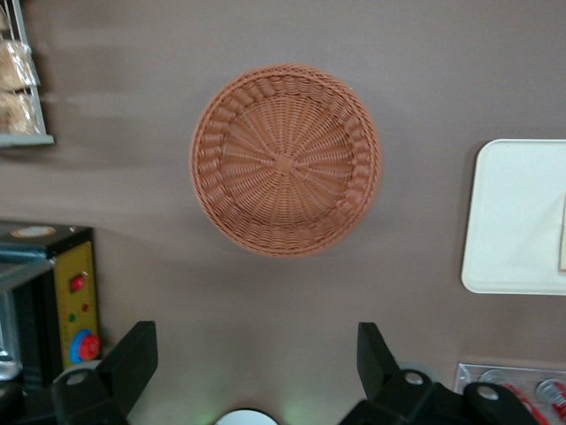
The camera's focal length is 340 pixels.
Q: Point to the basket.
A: [285, 159]
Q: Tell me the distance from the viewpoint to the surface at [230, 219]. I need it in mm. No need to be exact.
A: roughly 574 millimetres
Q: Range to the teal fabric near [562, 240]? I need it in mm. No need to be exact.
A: not in the image
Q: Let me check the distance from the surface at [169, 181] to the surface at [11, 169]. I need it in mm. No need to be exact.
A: roughly 290 millimetres
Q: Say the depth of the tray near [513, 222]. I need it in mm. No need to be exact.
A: roughly 581 millimetres
